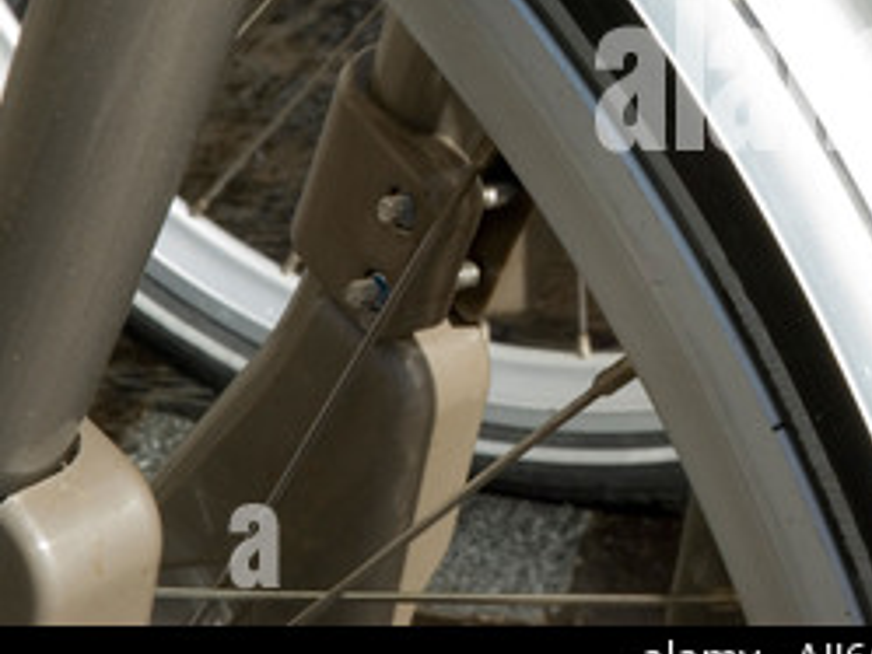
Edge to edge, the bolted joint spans 5.2 cm.
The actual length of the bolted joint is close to 7.6 cm.
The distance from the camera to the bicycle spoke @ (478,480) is 104.6 cm.
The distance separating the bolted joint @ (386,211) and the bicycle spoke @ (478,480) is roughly 11.5 cm.
